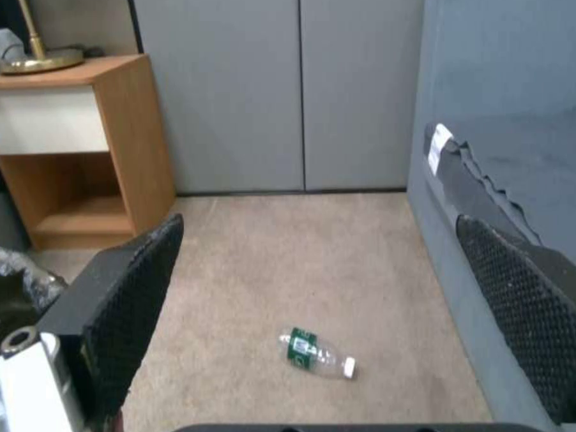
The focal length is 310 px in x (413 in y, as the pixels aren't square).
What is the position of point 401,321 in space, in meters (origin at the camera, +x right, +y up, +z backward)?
(0.304, -0.213, -0.827)

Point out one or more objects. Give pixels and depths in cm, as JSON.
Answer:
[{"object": "small bottle", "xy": [317, 355], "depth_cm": 72.3}]

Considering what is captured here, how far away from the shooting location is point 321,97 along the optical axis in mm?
1224

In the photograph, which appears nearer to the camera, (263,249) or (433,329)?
(433,329)

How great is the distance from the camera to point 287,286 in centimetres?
95.2

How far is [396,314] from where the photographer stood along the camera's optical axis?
847mm

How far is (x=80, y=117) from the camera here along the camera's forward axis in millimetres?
932

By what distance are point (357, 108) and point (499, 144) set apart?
600 mm

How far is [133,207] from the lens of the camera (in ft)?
3.564

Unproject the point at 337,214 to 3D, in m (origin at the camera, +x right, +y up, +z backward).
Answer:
(0.195, 0.005, -1.236)

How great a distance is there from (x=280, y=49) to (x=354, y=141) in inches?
15.99

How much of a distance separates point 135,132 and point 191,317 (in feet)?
1.824

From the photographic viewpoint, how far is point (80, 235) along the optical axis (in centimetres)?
115.6

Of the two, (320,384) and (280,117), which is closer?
(320,384)

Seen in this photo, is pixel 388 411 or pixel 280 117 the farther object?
pixel 280 117

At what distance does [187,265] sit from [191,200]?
0.378 meters

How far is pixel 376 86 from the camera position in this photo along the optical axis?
46.98 inches

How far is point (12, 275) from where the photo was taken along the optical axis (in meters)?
0.348
